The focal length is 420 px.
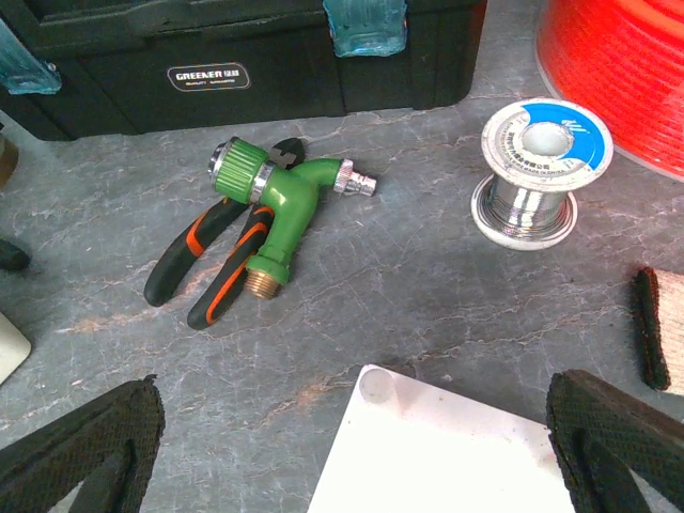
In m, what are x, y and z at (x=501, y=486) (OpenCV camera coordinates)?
(0.075, 0.107, 0.189)

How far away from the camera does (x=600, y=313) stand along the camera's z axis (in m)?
0.229

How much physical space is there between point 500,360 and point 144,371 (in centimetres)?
21.2

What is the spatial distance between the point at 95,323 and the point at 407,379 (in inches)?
8.31

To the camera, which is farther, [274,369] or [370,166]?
[370,166]

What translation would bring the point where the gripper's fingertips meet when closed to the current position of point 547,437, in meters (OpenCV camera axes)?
(0.097, 0.053, 0.098)

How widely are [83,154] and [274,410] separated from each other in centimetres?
29.1

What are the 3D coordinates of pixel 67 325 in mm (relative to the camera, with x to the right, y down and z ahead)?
(-186, 48, 281)

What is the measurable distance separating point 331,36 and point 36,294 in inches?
10.79

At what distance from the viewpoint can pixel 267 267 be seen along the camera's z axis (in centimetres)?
25.0

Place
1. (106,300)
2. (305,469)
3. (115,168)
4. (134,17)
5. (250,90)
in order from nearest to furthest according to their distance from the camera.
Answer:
(305,469) → (134,17) → (106,300) → (250,90) → (115,168)

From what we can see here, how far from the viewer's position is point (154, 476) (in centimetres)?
22.5

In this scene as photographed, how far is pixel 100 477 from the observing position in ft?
0.271

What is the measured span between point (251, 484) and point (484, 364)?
13.9 cm

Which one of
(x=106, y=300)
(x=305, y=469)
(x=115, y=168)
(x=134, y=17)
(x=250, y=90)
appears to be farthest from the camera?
(x=115, y=168)

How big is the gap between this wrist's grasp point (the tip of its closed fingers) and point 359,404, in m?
0.130

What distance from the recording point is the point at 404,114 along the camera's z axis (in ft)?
1.074

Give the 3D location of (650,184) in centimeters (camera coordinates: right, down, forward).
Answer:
(19.9, -4.5, 26.3)

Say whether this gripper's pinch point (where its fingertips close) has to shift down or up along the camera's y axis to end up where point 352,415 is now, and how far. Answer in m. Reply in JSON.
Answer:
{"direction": "down", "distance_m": 0.049}

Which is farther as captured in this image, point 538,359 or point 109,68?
point 109,68

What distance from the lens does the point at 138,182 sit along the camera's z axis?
337 mm

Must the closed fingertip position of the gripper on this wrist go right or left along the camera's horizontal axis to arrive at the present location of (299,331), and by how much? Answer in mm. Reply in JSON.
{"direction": "left", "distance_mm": 25}

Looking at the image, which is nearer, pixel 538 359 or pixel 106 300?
pixel 538 359

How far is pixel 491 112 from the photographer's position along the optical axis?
31.4cm

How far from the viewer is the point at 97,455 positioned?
0.075 meters

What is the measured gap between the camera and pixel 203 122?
0.345 metres

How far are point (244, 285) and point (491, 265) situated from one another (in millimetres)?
157
